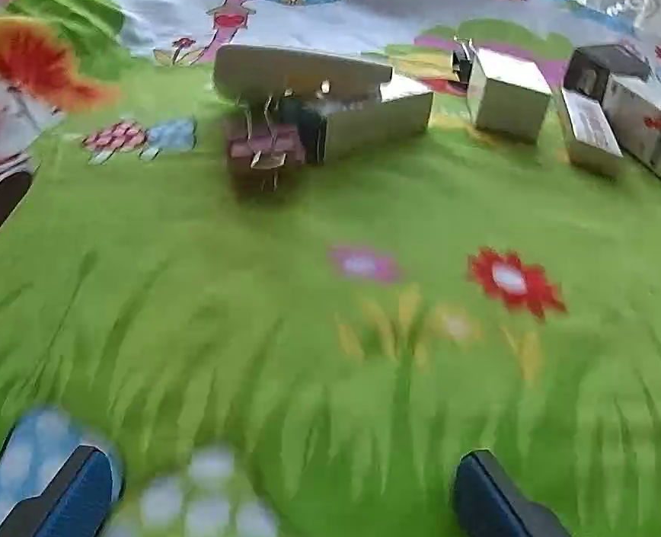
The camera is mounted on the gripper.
The spot at pixel column 456, row 81 and the spot at pixel column 312, row 210: which is further from the camera?
=> spot at pixel column 456, row 81
Where along the depth axis is the spot at pixel column 97, row 458, counting from the camera (m)?
=> 0.096
Is the spot at pixel column 467, row 286 nearer than 0.09 m to the camera or not?
=> No.
Estimate the true distance between the spot at pixel column 312, row 210 and the spot at pixel column 467, row 286. Report lengths in m.
=> 0.068
Depth to the spot at pixel column 113, row 417, please. Report lengths in m.
=> 0.119
what depth is the spot at pixel column 413, row 27 at
Report lengths in m.
=> 0.374
What's the distance from my viewpoint to the spot at pixel column 437, row 261 (m)?
=> 0.173
Q: distance between the spot at pixel column 113, row 417 and the spot at pixel column 456, row 81 (m)?
=> 0.295
